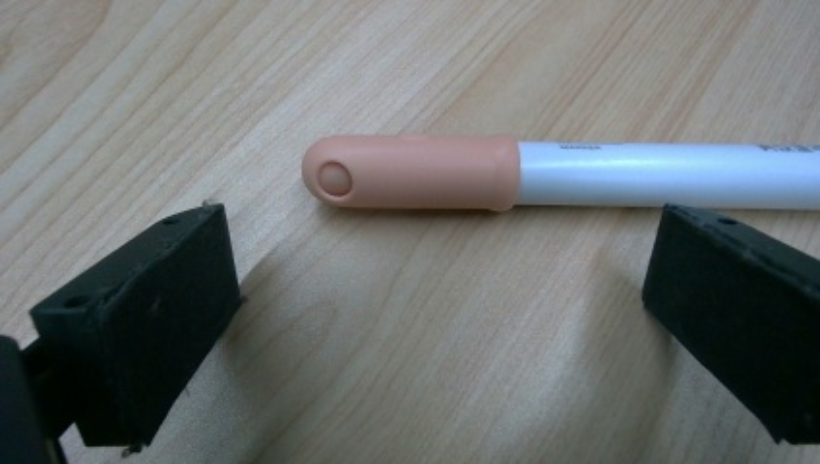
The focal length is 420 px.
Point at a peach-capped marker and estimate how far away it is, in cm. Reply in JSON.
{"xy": [366, 171], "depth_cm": 8.7}
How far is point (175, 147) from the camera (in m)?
0.108
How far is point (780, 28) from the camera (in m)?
0.127
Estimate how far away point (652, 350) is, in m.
0.090
